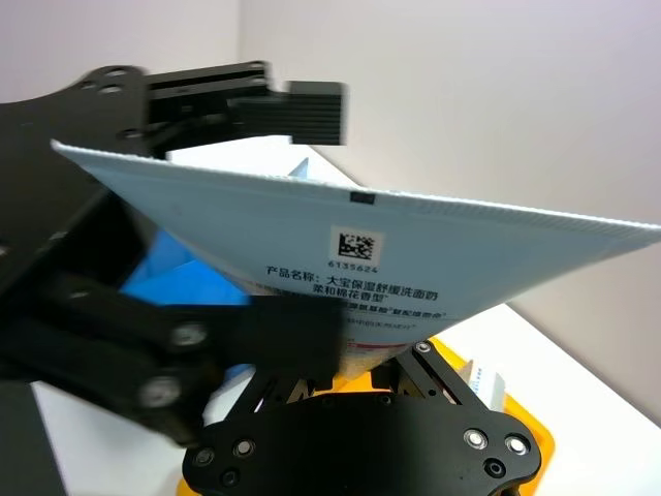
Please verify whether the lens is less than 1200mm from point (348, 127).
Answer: yes
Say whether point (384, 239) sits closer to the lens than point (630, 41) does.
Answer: yes
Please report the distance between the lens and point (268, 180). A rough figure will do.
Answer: The z-distance from the camera to point (268, 180) is 65mm.
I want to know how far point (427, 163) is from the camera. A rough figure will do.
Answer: The camera is separated from point (427, 163) by 554mm.
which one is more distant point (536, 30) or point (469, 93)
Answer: In terms of distance to the camera, between point (536, 30) and point (469, 93) the larger belongs to point (469, 93).
